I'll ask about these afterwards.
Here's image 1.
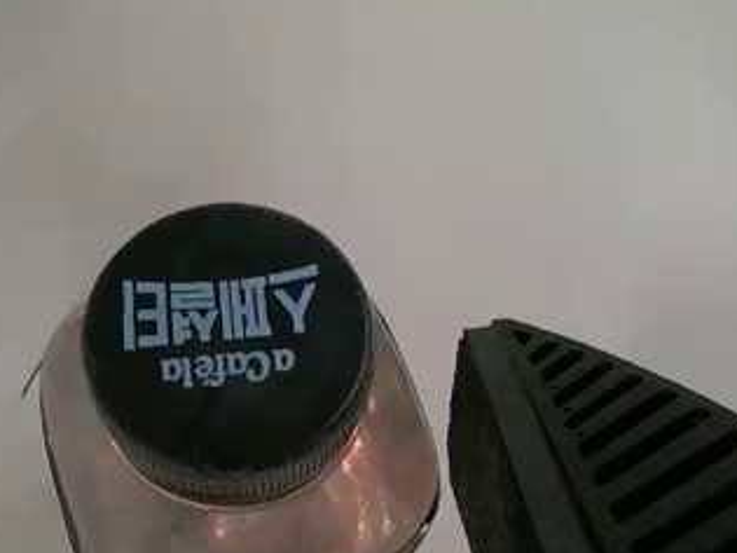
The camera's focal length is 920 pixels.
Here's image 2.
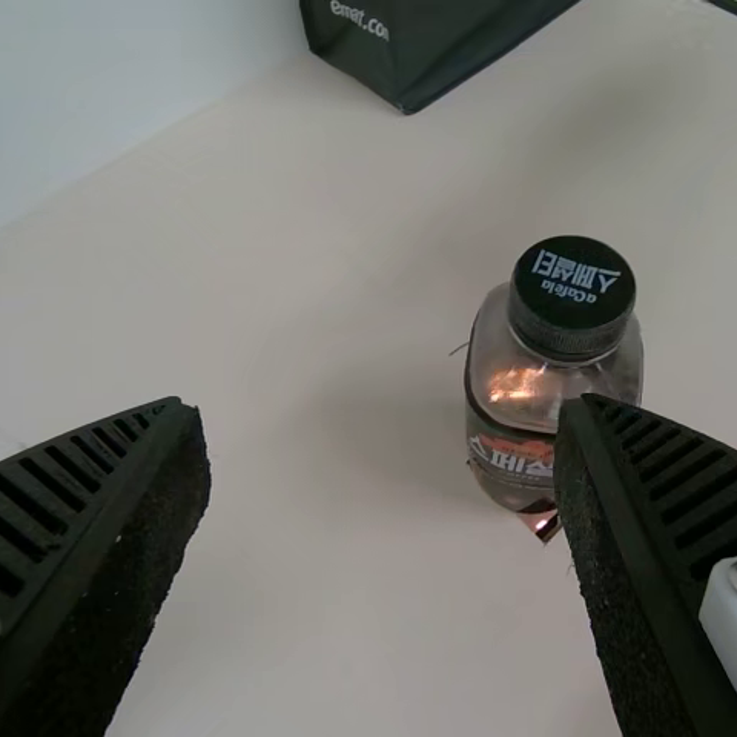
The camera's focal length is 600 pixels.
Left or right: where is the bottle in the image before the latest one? left
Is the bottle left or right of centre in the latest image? right
